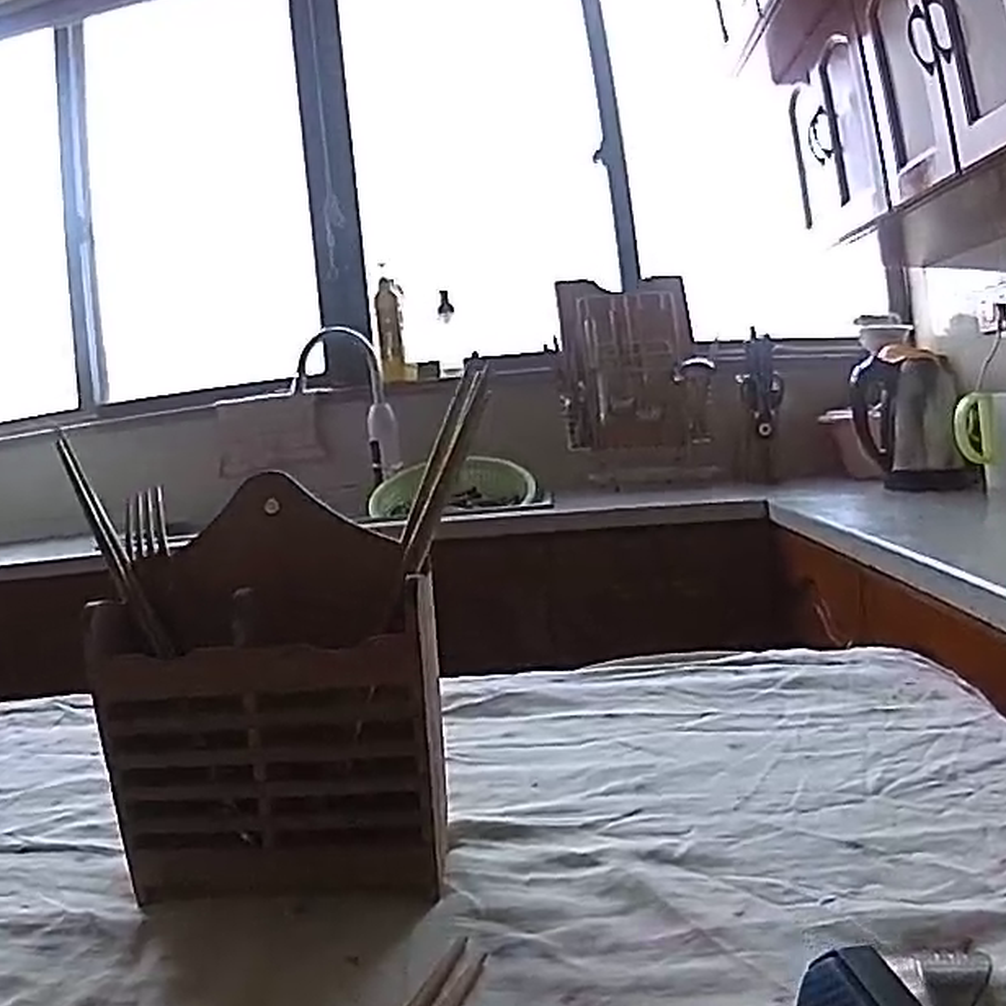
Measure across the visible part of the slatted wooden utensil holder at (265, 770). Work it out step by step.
Actual size: about 19.0 cm
Opposite edges: (252, 481), (276, 894)
Size in the image = sqrt((276 - 252)^2 + (894 - 481)^2) = 414 px
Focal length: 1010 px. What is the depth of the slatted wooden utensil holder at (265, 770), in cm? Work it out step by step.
Depth = focal length * actual size / size in the image = 1010 * 19.0 / 414 = 46.4 cm
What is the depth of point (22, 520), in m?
2.317
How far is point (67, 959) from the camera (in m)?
0.392
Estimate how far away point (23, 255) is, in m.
2.358
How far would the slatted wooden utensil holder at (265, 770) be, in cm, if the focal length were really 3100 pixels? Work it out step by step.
Depth = focal length * actual size / size in the image = 3100 * 19.0 / 414 = 142.3 cm
